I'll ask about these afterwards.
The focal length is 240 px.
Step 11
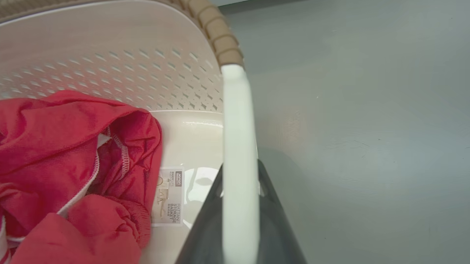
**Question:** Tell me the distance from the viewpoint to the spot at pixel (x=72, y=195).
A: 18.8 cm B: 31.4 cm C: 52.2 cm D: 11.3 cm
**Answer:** A: 18.8 cm

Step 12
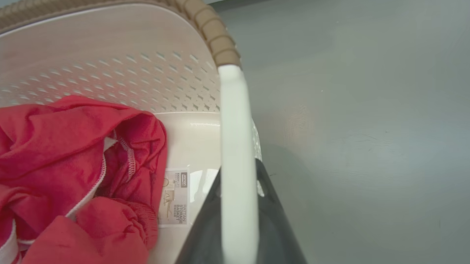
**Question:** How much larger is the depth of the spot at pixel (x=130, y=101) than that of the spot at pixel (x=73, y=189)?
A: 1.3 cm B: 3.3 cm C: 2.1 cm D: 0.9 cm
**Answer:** B: 3.3 cm

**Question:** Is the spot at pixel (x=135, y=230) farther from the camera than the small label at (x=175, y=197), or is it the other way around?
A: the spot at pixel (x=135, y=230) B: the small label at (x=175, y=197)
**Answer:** B: the small label at (x=175, y=197)

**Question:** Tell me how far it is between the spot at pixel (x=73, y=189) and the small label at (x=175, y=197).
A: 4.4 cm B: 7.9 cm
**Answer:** B: 7.9 cm

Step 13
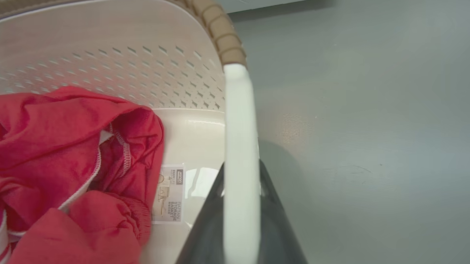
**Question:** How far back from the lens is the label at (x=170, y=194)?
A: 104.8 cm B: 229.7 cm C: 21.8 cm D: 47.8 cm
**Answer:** C: 21.8 cm

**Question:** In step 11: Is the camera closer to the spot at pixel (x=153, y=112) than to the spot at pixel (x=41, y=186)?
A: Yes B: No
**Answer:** B: No

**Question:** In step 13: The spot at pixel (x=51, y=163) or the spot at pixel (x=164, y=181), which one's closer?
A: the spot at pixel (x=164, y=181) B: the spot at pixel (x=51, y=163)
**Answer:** B: the spot at pixel (x=51, y=163)

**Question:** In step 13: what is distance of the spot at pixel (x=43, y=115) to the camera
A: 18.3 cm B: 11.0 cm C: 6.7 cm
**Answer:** A: 18.3 cm

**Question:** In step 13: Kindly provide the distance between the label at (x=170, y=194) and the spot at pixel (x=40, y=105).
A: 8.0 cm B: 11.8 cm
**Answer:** B: 11.8 cm

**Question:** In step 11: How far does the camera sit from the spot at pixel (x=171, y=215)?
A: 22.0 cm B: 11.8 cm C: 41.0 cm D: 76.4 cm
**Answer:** A: 22.0 cm

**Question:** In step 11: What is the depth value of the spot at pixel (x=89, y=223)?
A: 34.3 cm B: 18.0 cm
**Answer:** B: 18.0 cm

